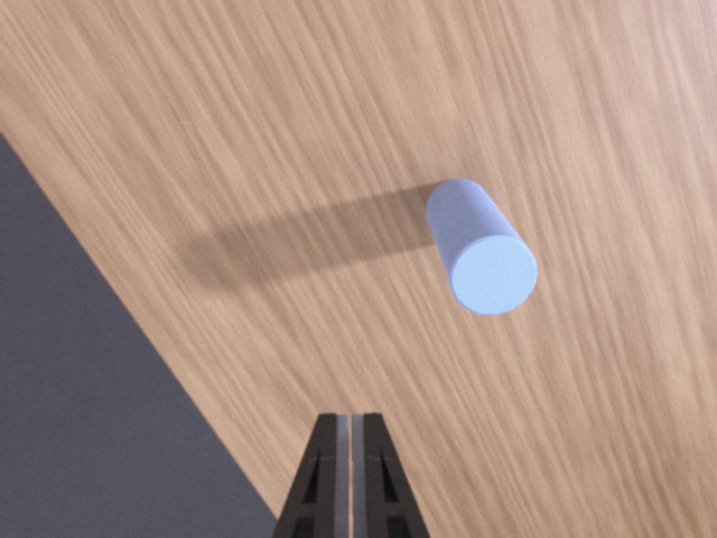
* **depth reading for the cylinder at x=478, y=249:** 20.1 cm.
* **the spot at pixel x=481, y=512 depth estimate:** 36.5 cm.
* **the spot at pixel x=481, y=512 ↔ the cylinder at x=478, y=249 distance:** 23.7 cm.
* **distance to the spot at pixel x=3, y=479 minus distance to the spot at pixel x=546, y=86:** 105.6 cm.
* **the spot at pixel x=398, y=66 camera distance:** 25.6 cm.
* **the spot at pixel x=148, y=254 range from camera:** 29.3 cm.
